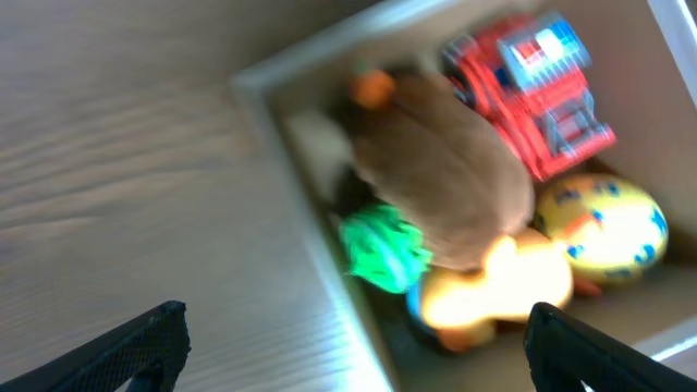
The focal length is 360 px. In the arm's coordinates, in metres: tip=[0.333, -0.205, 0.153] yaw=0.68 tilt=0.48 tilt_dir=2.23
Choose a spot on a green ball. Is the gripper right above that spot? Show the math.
Green ball: pixel (388, 255)
Going straight down, the gripper lands at: (347, 260)
Error right in the image ≈ 0.022 m
Error up in the image ≈ 0.005 m
Image right, in the arm's axes = (cos(yaw), sin(yaw)) = (cos(0.68), sin(0.68)) = (0.778, 0.629)
Image up, in the arm's axes = (-sin(yaw), cos(yaw)) = (-0.629, 0.778)
Move = error right × image right + error up × image up = 0.022 × (0.778, 0.629) + 0.005 × (-0.629, 0.778) = (0.014, 0.018) m
New position = tip + move = (0.333, -0.205) + (0.014, 0.018) = (0.347, -0.187) m
Distance to move = √(0.014² + 0.018²) = 0.023 m
Lined up (within 0.02 m)? 0.023 ≥ 0.02, so no
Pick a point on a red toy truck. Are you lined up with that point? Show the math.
Red toy truck: pixel (514, 65)
Going straight down, the gripper lands at: (347, 260)
Error right in the image ≈ 0.084 m
Error up in the image ≈ 0.104 m
Image right, in the arm's axes = (cos(yaw), sin(yaw)) = (cos(0.68), sin(0.68)) = (0.778, 0.629)
Image up, in the arm's axes = (-sin(yaw), cos(yaw)) = (-0.629, 0.778)
Move = error right × image right + error up × image up = 0.084 × (0.778, 0.629) + 0.104 × (-0.629, 0.778) = (0.000, 0.134) m
New position = tip + move = (0.333, -0.205) + (0.000, 0.134) = (0.333, -0.071) m
Distance to move = √(0.000² + 0.134²) = 0.134 m
Lined up (within 0.02 m)? 0.134 ≥ 0.02, so no
